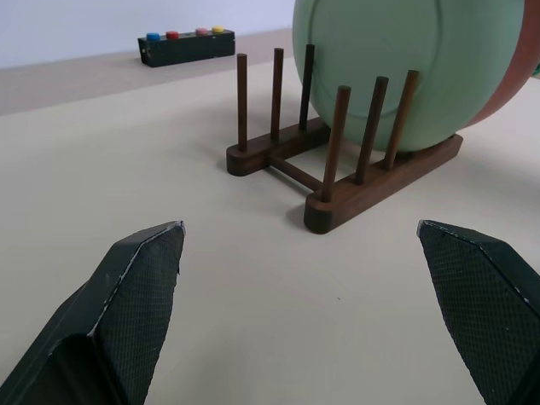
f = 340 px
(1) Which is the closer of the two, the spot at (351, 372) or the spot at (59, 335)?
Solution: the spot at (59, 335)
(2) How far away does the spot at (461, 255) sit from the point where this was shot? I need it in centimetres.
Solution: 8.1 cm
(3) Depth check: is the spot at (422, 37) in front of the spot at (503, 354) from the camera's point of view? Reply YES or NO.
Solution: NO
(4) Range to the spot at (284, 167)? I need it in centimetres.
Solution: 28.5 cm
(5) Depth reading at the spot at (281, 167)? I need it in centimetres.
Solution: 28.8 cm
